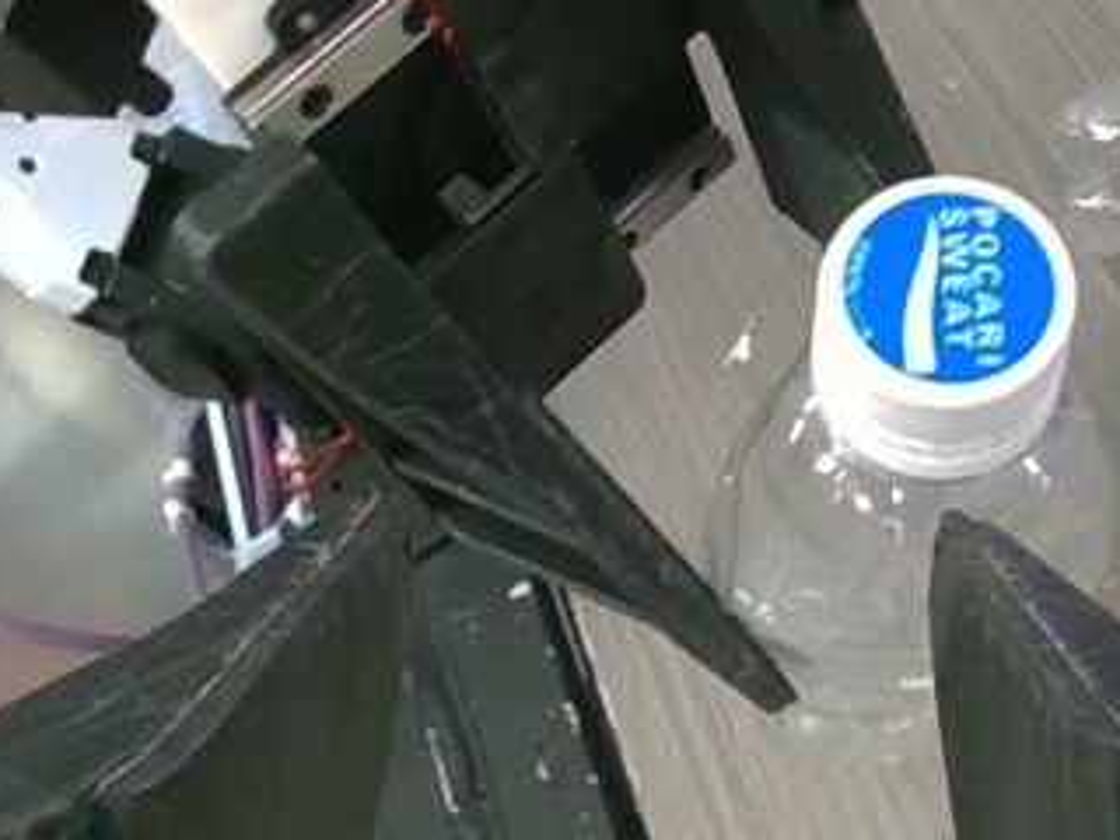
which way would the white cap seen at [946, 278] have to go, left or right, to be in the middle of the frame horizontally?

left

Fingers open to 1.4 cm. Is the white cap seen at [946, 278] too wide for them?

yes

